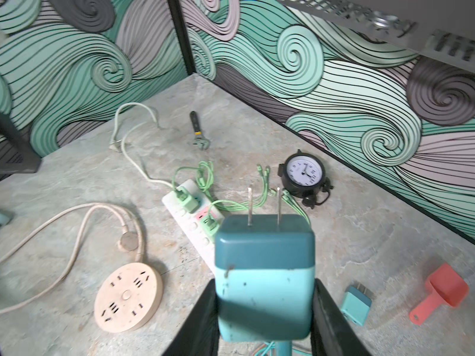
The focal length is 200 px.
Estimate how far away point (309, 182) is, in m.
0.486
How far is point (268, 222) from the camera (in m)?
0.086
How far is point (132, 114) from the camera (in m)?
0.632
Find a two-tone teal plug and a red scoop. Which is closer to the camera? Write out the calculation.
Two-tone teal plug: pixel (264, 271), depth ≈ 7.7 cm
Red scoop: pixel (443, 289), depth ≈ 36.7 cm
Depths: 7.7 < 36.7
Answer: two-tone teal plug
